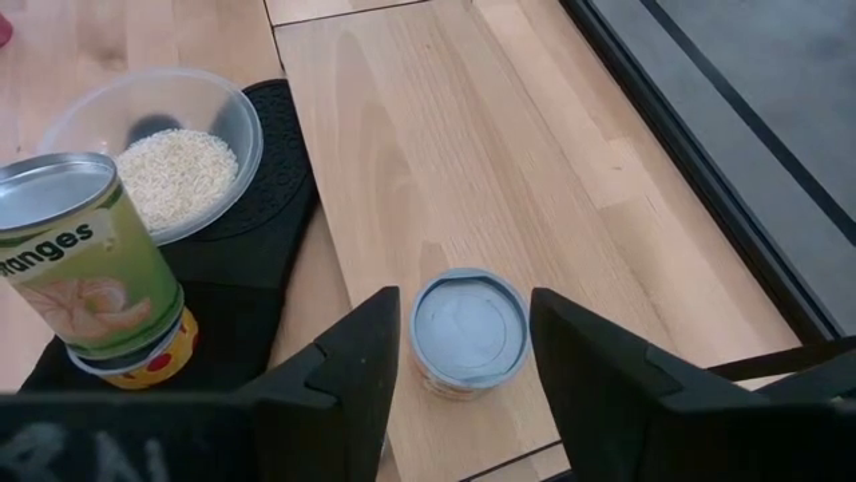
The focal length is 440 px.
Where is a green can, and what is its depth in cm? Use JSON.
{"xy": [84, 267], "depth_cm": 21.3}
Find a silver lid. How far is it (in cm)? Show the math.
Location: (468, 315)
Opposite edges: (470, 269), (470, 387)
Size in pixels = 387 − 269 = 118 px
True size ≈ 6.2 cm
Distance from the camera = focal length × true size ÷ size in pixels = 440 × 6.2 ÷ 118 = 23.1 cm
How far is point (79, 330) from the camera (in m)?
0.233
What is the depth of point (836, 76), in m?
1.805
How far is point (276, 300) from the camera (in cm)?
31.7
